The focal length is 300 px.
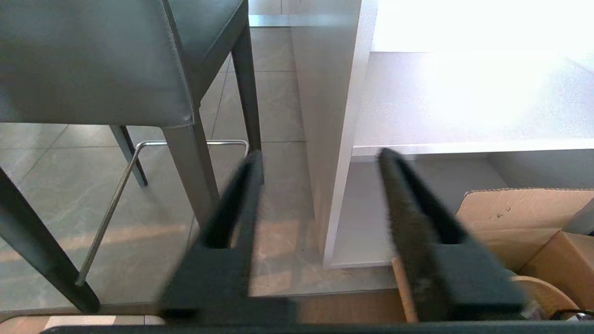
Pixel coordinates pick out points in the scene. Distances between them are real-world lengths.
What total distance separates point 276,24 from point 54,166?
150.9 centimetres

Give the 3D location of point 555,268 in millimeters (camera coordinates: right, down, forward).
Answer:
(510, 196, 582)

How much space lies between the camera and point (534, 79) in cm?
56.3

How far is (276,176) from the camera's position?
0.995 m

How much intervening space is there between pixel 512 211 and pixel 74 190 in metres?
1.175

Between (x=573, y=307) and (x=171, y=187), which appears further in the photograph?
(x=171, y=187)

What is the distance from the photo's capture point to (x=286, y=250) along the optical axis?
801 millimetres

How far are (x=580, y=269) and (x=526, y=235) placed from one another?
0.305 ft

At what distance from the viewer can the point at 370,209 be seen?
0.748 meters

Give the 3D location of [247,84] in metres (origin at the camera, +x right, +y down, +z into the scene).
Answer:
(-0.122, -0.208, 0.726)

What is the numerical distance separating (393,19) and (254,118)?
1.313 feet

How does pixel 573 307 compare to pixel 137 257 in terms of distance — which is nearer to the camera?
pixel 573 307

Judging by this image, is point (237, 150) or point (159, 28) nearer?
point (159, 28)

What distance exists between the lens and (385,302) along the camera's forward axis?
2.309 feet

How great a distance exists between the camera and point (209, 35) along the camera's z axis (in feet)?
1.350

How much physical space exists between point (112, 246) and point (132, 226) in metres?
0.071

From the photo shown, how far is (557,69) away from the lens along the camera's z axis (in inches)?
23.29

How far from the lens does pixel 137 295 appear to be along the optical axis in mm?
709

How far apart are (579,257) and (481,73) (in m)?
0.386

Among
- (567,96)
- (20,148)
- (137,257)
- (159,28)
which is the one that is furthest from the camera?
(20,148)

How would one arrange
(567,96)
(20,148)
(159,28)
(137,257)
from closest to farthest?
(159,28), (567,96), (137,257), (20,148)

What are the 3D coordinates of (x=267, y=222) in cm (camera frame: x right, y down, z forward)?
(-8.9, 15.3, 86.9)

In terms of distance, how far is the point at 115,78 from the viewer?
0.312 m
